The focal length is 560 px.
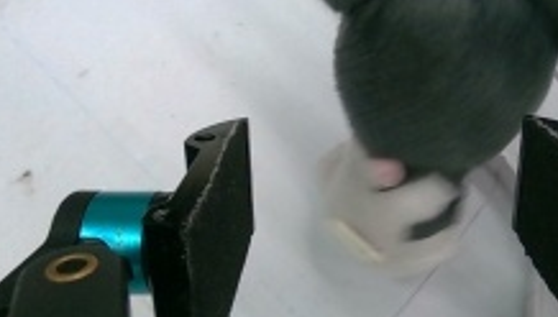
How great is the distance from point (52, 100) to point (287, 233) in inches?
5.55

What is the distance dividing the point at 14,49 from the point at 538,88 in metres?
0.266

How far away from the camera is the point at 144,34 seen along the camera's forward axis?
28.6 cm

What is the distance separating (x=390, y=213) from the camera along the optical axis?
0.566 ft

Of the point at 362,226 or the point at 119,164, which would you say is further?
the point at 119,164

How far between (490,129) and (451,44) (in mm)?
27

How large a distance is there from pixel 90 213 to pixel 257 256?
0.465ft

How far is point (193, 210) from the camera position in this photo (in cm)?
7.9

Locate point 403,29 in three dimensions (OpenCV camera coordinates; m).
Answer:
(0.031, -0.033, 0.137)

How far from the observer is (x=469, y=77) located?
0.448 feet

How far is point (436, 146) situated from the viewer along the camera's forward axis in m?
0.150

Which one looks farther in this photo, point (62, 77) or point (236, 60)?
point (62, 77)

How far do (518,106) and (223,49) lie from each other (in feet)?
0.523

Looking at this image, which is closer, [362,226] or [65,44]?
[362,226]

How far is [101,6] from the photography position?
0.302 meters

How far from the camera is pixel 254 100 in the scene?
252 millimetres

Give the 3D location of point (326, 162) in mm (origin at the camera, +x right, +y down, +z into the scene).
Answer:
(20, 1, 229)

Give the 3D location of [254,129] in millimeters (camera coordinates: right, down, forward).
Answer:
(-10, -13, 246)

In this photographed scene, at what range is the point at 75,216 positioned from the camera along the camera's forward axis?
8.4 cm

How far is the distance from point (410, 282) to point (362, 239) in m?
0.033

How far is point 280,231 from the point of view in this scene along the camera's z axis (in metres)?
0.223

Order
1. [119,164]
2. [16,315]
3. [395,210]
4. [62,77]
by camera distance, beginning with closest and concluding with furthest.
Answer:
[16,315], [395,210], [119,164], [62,77]

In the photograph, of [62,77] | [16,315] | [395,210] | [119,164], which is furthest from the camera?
[62,77]
